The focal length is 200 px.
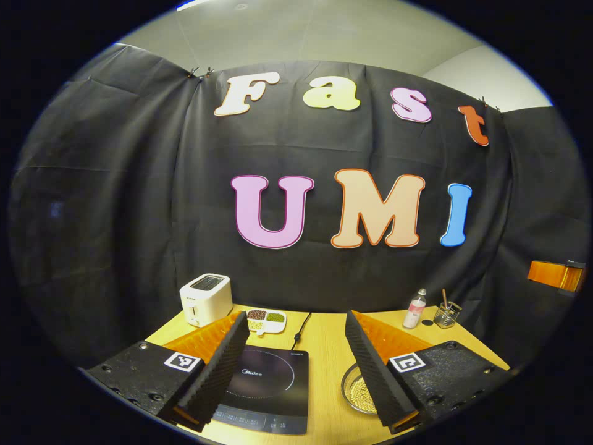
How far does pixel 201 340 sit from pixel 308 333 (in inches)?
23.96

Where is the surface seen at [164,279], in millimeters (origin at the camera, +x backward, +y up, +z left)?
(-687, -276, 582)

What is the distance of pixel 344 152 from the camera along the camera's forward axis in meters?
0.628

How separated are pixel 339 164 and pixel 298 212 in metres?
0.236

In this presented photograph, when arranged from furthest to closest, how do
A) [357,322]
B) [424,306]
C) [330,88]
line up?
[330,88] → [424,306] → [357,322]

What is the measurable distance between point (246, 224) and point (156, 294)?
21.71 inches

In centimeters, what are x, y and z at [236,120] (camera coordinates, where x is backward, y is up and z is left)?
(-67.2, 46.7, 24.1)

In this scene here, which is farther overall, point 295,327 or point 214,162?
point 214,162

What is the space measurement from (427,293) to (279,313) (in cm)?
64.1

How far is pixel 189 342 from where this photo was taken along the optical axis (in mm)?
82

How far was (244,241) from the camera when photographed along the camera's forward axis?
0.715m

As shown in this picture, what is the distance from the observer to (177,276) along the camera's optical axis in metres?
0.731

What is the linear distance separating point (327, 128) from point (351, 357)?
2.823 ft

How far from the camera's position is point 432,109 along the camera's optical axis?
1.898 feet

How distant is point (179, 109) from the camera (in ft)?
2.187

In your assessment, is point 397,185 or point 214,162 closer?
point 397,185

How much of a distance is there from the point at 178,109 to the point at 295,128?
60.4cm

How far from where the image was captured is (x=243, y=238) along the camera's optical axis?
715 millimetres

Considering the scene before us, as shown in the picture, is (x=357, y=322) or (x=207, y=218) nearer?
(x=357, y=322)

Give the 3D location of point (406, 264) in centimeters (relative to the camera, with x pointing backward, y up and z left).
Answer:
(-65.5, -17.9, -42.0)

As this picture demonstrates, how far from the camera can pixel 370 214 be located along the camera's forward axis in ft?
2.074

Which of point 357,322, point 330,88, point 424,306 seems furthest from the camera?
point 330,88

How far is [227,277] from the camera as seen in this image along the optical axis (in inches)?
27.75
